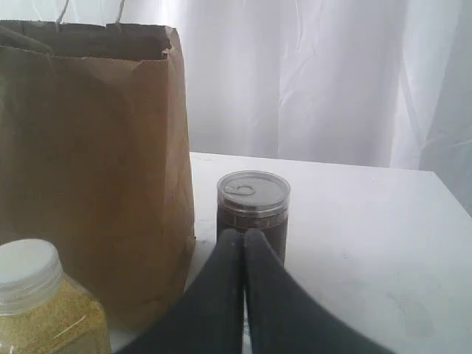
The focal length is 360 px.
<question>If the gripper were to line up with the bag at (89, 163), would it shift left or right?</question>
<answer>Left.</answer>
<question>Is the dark jar at (252, 210) left or right of the robot hand?</question>
<answer>Right.</answer>
<question>Before approaching the yellow bottle at (40, 302), how far must I move horizontally and vertically to be lined up?</question>
<answer>Left by 10.4 centimeters and down by 6.4 centimeters.</answer>
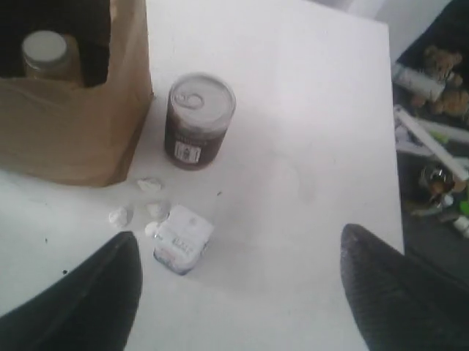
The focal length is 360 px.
<question>If the gripper were to line up with the small packet at (182, 237), would it shift left or right?</question>
<answer>Left.</answer>
<question>Is the white-capped bottle at (50, 55) left or right of the robot hand?</question>
<answer>Left.</answer>
<question>Before approaching the bag at (81, 124), how far must I move horizontally and vertically to be lined up?</question>
<answer>Left by 11.4 centimeters and up by 0.3 centimeters.</answer>
